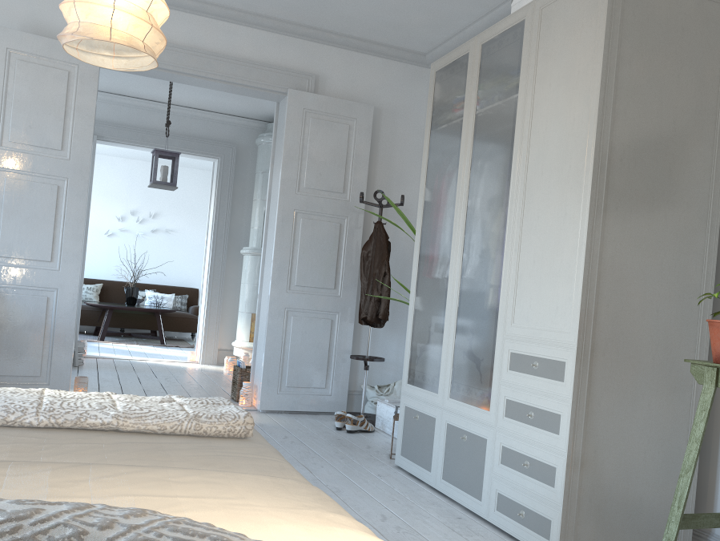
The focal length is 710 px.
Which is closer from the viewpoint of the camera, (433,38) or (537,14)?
(537,14)

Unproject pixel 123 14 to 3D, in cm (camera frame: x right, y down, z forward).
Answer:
(-73, -79, 225)

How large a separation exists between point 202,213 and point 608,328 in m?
10.1

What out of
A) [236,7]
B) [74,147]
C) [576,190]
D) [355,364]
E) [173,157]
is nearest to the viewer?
[576,190]

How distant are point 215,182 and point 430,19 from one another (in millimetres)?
3934

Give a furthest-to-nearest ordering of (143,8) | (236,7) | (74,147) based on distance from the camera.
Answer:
(236,7)
(74,147)
(143,8)

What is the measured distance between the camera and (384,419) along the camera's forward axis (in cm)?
478

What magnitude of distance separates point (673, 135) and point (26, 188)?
148 inches

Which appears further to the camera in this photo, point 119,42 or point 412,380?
point 412,380

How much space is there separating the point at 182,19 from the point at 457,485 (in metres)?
3.67

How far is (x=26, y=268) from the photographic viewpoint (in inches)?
178

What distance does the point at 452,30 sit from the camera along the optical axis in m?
5.04

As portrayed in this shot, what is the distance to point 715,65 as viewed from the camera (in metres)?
2.71

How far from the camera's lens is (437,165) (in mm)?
6505

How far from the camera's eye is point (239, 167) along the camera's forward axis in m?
8.18

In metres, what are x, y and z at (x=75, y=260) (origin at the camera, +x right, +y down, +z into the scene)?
(-1.85, -0.07, 4.67)

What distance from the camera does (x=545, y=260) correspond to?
2711 mm

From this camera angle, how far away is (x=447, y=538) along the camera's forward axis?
8.71ft

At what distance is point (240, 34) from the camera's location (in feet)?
16.9

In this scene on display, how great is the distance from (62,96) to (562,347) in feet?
11.9

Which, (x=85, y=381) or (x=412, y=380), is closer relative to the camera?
(x=85, y=381)

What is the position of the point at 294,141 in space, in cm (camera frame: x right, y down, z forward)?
(-47, -93, 519)

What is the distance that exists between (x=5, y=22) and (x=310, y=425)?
325 cm
